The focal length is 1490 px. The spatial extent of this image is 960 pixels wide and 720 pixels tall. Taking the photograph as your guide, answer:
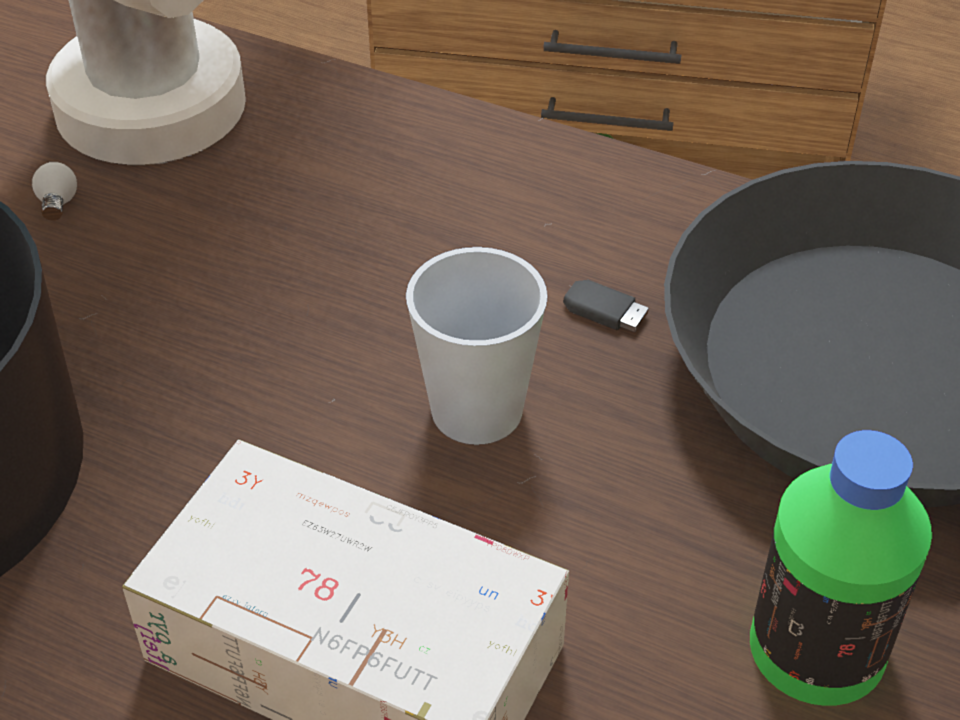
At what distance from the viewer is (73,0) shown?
0.875 m

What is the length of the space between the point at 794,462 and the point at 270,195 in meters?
0.366

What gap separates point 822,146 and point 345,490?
4.162 feet

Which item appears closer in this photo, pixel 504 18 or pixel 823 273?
pixel 823 273

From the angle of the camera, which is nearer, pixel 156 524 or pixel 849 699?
pixel 849 699

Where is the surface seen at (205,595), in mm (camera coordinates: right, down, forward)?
(-116, 100, 631)

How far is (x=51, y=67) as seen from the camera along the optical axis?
0.935m

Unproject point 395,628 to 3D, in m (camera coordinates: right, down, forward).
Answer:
(-0.035, 0.112, 0.619)

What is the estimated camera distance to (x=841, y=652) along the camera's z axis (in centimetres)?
63.0

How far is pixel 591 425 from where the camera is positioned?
30.52 inches

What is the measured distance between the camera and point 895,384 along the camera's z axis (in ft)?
2.590

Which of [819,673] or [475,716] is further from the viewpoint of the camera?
[819,673]

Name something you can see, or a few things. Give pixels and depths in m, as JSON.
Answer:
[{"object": "box", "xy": [342, 602], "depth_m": 0.628}, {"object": "bulb", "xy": [54, 188], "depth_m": 0.876}]

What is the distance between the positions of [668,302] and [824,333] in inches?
3.98

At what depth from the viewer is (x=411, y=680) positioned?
602 millimetres

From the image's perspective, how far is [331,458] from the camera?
760mm

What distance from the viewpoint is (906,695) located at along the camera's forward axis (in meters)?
0.665

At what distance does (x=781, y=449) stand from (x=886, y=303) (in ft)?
0.550
